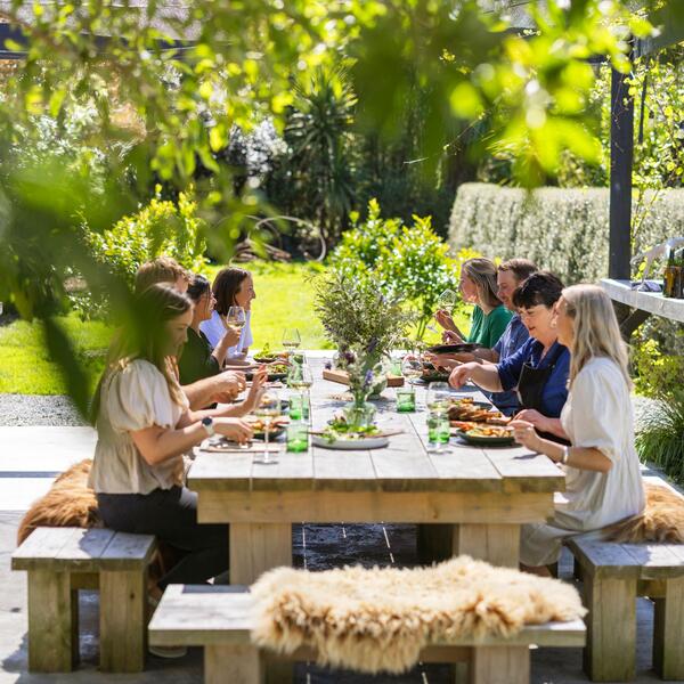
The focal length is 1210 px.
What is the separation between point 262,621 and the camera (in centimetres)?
314

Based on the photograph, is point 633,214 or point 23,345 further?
point 633,214

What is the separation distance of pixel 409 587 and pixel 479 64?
204 centimetres

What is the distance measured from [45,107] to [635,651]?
2515 millimetres

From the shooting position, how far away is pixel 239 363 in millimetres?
6340

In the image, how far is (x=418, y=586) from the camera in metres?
3.33

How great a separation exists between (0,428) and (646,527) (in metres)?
5.49

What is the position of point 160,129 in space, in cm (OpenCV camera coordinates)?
(-36, -42, 240)

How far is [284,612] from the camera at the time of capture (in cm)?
314

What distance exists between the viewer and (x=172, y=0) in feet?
13.0

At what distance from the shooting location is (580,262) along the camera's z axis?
1255 cm

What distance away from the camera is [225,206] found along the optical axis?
208cm

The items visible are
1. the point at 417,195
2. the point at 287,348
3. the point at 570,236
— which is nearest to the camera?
the point at 287,348

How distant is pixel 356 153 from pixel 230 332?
20100 millimetres

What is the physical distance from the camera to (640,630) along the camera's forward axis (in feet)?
14.2

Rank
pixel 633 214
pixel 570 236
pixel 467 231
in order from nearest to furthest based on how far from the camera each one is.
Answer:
pixel 633 214 → pixel 570 236 → pixel 467 231

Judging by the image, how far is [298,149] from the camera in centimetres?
2491

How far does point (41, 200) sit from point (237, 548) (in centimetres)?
240

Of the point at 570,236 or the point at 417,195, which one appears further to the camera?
the point at 417,195

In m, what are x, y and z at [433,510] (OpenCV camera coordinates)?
(0.27, 0.50, 3.60)

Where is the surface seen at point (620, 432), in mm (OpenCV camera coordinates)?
(893, 290, 3863)

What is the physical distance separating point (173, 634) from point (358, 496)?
2.38ft
